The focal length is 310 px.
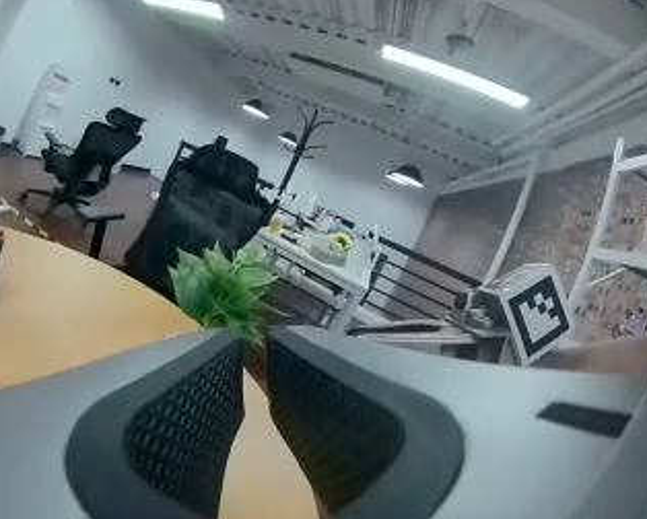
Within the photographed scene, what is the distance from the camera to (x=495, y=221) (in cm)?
427.2

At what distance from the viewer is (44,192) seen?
1993 millimetres

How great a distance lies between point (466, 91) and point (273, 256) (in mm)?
2915

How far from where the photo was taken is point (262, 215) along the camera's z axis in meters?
1.341

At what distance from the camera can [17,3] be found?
4.820 feet

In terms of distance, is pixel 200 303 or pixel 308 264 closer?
pixel 200 303

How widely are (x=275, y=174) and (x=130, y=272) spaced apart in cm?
399.5

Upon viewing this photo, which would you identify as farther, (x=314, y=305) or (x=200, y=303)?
(x=314, y=305)

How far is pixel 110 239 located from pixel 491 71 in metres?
4.104

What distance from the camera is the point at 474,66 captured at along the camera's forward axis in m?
2.829

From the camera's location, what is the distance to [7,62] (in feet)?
5.586

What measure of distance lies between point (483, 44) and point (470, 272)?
116.07 inches

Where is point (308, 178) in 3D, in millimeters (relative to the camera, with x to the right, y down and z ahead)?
(-248, -1424, 5397)

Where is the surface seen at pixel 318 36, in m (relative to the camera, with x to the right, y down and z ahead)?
(0.053, -2.796, 3.291)

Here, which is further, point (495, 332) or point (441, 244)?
point (441, 244)

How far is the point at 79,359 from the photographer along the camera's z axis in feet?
1.463

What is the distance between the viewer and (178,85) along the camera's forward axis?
4518 millimetres

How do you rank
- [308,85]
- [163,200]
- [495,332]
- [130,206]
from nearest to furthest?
1. [495,332]
2. [163,200]
3. [130,206]
4. [308,85]

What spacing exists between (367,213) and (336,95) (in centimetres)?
212.0

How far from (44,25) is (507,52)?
487.8 centimetres

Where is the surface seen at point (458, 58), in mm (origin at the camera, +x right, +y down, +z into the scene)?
(1539, -1985, 2795)

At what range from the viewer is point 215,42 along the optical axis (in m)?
4.122

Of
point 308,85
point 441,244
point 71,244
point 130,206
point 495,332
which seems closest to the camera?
point 495,332
